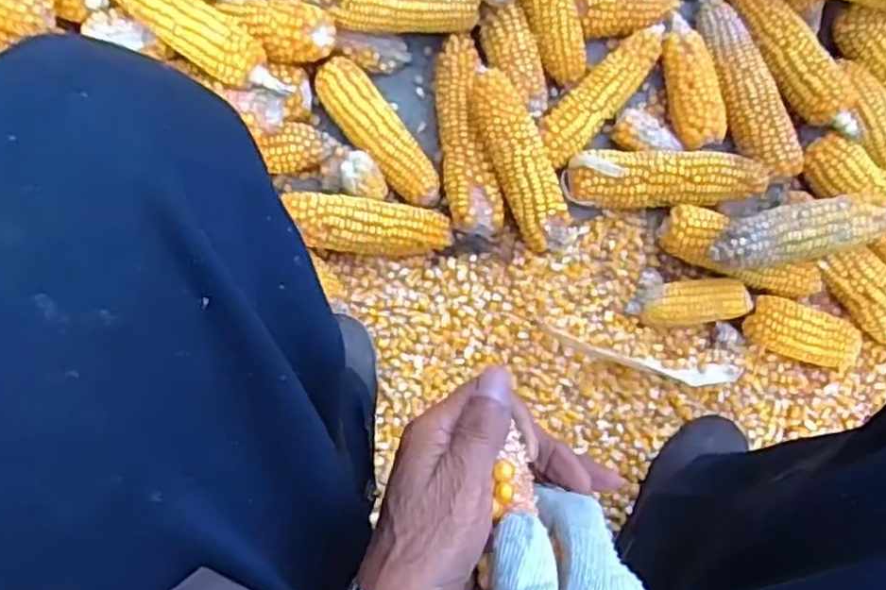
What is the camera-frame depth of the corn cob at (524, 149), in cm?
65.0
